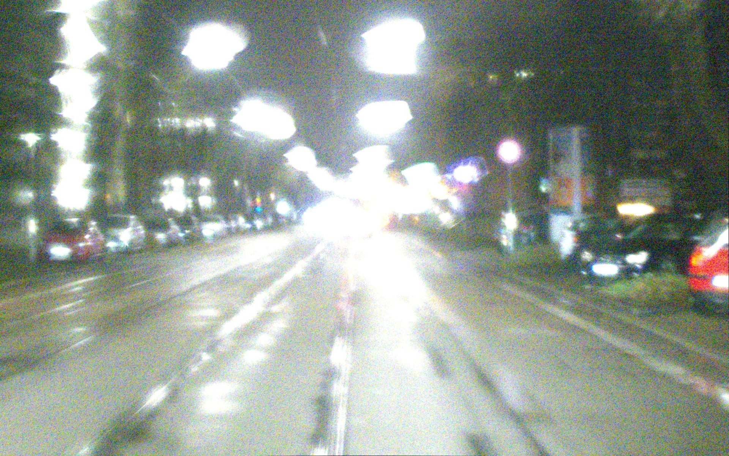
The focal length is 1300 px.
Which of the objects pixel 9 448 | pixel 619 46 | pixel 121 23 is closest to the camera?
pixel 9 448

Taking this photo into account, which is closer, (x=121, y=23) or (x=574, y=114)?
(x=574, y=114)

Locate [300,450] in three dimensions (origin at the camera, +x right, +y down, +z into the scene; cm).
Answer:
(-40, 144, 831)

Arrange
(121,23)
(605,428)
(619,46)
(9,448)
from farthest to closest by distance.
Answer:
(121,23) → (619,46) → (605,428) → (9,448)

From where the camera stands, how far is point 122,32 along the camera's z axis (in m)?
47.5

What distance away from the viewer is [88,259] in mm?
41826

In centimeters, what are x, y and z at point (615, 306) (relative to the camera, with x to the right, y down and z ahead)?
(397, 129, 2035)

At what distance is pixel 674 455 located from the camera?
27.1 ft

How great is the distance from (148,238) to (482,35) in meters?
19.3

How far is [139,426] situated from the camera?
30.9 feet

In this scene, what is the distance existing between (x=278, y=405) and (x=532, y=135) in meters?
27.2

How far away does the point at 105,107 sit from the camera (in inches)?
1873

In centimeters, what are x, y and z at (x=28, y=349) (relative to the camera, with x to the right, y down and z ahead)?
(-362, 136, 1411)

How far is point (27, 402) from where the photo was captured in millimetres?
10283

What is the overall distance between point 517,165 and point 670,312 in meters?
17.9

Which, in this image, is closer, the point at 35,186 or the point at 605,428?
the point at 605,428

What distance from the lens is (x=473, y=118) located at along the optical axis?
3678 centimetres

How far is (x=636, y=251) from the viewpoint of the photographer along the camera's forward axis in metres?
24.3

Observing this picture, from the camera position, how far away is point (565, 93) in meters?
36.3

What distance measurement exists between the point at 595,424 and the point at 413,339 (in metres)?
6.15

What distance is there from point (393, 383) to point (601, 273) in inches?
546

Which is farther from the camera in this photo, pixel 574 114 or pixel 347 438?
pixel 574 114

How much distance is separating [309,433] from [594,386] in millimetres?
3524
